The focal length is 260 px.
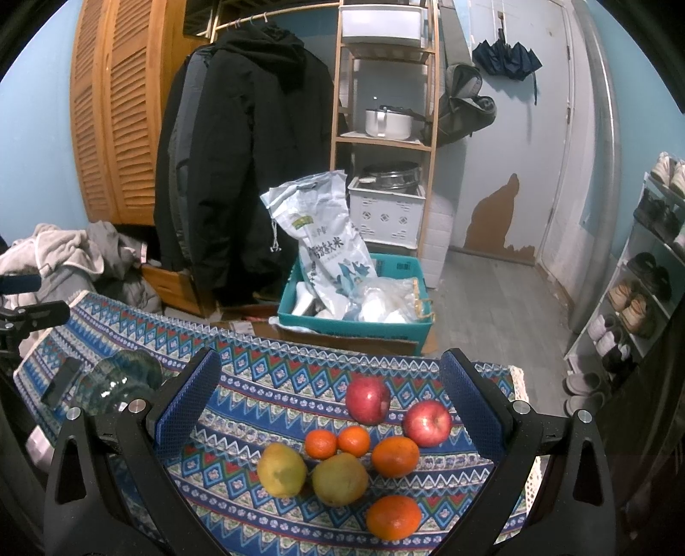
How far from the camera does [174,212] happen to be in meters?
0.637

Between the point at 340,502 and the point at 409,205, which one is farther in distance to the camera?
the point at 409,205

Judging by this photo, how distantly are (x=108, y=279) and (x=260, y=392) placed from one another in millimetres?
871

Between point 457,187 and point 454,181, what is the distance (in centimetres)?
2.7

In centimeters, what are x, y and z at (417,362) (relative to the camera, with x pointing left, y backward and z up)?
(-14.9, -42.6, -15.0)

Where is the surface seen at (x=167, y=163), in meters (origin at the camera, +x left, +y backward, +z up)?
(0.459, -0.587, 0.317)

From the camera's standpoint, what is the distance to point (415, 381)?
1.328 ft

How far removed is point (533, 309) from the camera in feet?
3.566

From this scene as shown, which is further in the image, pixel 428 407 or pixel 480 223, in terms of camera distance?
pixel 480 223

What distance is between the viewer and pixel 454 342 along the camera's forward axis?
95.6 cm

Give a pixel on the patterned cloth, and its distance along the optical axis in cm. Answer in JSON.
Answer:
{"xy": [257, 371], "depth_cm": 41.7}

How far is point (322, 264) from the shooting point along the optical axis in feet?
2.030

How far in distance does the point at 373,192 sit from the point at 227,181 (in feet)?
1.260

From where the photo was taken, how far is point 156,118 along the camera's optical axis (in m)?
0.564

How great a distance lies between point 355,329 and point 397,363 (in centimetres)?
15.2

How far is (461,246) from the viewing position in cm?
153.9

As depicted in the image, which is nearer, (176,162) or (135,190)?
(176,162)

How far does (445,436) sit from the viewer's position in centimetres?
28.9
